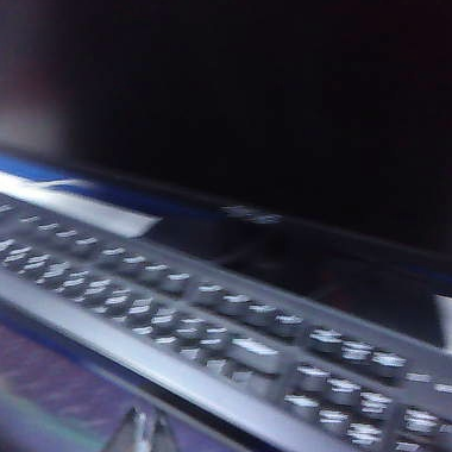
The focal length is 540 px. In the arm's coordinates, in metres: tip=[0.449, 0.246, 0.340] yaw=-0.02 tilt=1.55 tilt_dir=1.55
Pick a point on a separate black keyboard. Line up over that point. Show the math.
Separate black keyboard: pixel (201, 324)
Spot straight below the gripper: below the picture
Error right in the picture ≈ 0.006 m
Error up in the picture ≈ 0.208 m
Picture right, in the arm's axes = (cos(yaw), sin(yaw)) = (cos(-0.02), sin(-0.02)) = (1.000, -0.020)
Picture up, in the arm's axes = (-sin(yaw), cos(yaw)) = (0.020, 1.000)
Move = error right · picture right + error up · picture up = 0.006 · (1.000, -0.020) + 0.208 · (0.020, 1.000) = (0.010, 0.208) m
Target = tip + move = (0.449, 0.246) + (0.010, 0.208) = (0.459, 0.454) m
Distance to move = √(0.010² + 0.208²) = 0.208 m
Lined up to begin with (within 0.02 m)? 0.208 ≥ 0.02, so no
